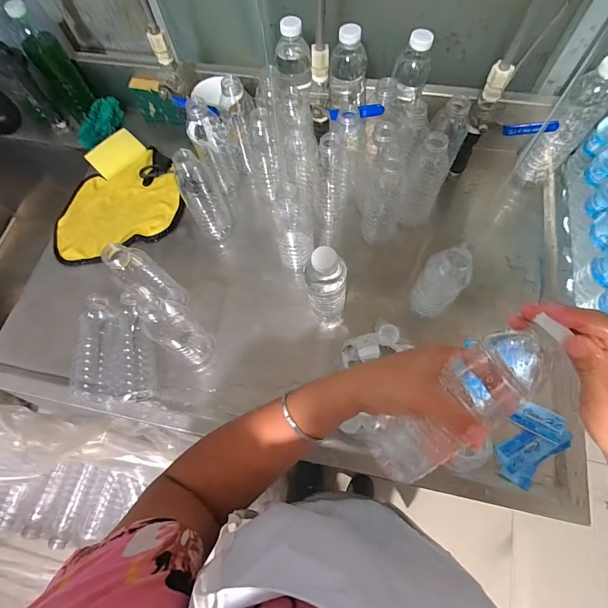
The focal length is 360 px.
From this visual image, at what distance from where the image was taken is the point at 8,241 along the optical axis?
3.753 ft

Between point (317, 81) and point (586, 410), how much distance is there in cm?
53.8

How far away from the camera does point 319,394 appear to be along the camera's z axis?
0.318m

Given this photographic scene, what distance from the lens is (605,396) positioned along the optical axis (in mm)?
248

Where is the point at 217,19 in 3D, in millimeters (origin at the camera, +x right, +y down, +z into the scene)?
(-163, -538, 685)

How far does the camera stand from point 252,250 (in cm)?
78.6

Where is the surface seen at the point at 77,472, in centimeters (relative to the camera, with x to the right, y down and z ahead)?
(-45.4, 33.8, 72.3)

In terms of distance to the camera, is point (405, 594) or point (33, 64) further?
point (33, 64)

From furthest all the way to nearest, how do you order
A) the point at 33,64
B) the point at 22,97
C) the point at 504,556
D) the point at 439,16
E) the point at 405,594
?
the point at 504,556, the point at 22,97, the point at 33,64, the point at 439,16, the point at 405,594

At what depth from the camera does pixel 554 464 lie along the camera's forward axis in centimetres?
47.8

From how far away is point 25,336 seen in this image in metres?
0.674

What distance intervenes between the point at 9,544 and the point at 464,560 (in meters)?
1.216

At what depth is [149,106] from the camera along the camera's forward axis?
73.9 centimetres

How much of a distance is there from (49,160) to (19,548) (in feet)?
3.043

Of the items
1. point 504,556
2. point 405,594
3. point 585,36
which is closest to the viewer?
point 405,594

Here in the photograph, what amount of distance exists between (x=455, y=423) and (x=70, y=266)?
720 millimetres

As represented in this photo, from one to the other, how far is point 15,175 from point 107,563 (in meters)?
1.300

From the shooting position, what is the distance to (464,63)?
0.633 metres

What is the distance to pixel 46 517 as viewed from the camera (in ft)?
2.334

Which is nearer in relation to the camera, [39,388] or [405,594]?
[405,594]

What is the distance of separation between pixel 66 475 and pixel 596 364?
0.891m

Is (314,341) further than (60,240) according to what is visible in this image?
No

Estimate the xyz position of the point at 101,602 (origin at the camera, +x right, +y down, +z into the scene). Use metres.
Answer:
(-0.115, 0.170, 0.204)
